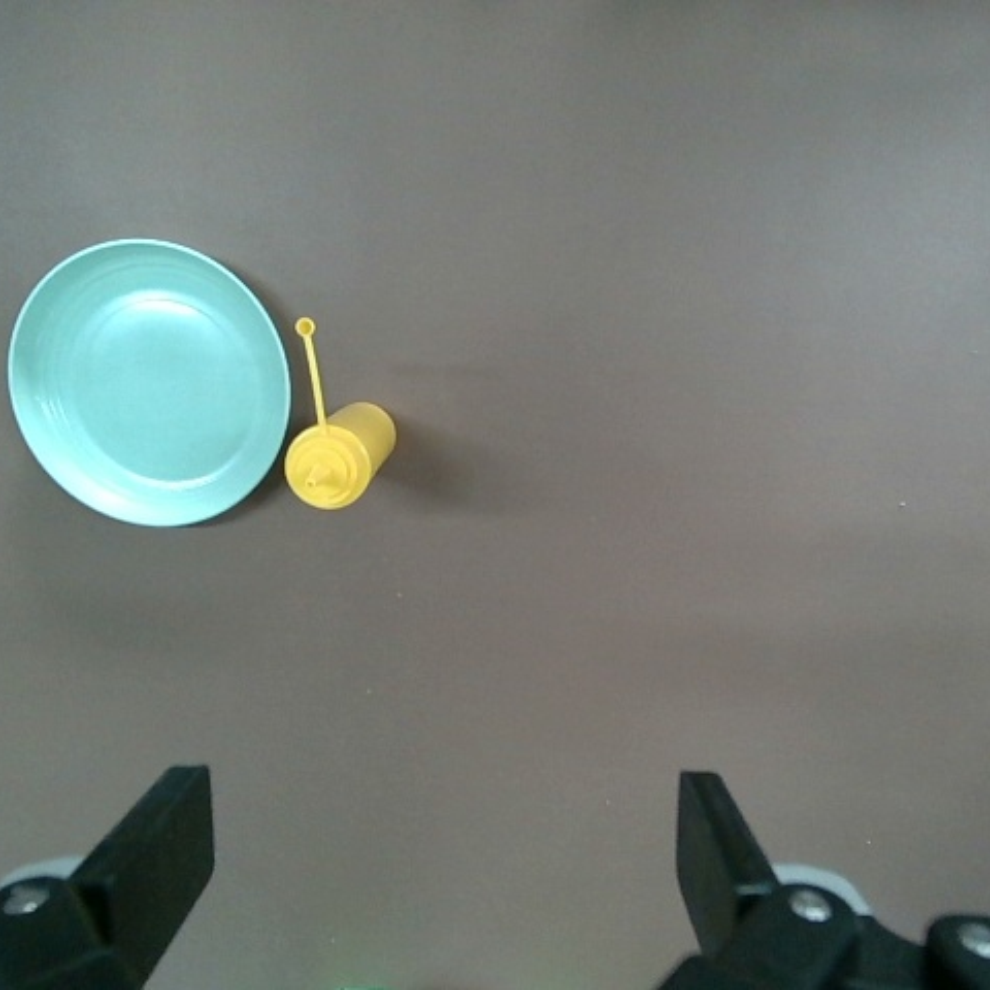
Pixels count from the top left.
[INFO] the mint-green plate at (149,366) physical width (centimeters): 20
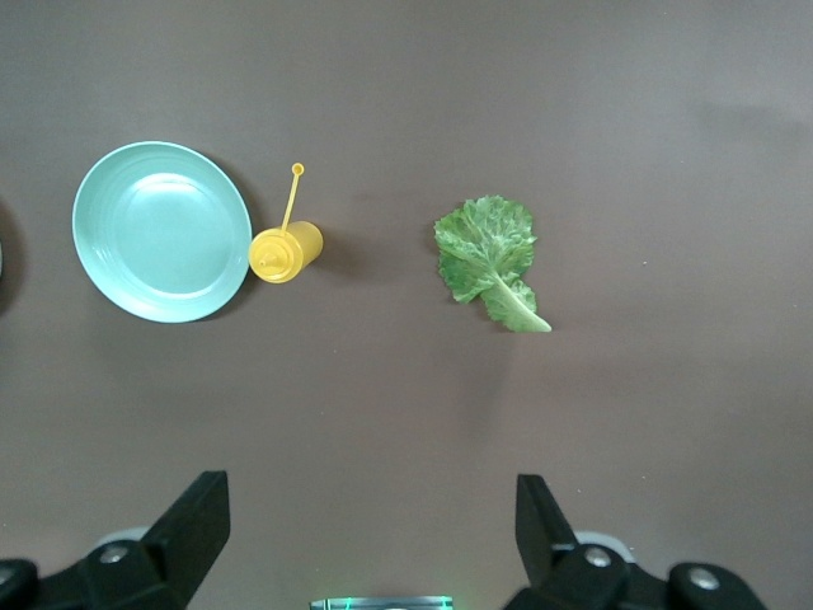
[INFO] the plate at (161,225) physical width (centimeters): 20
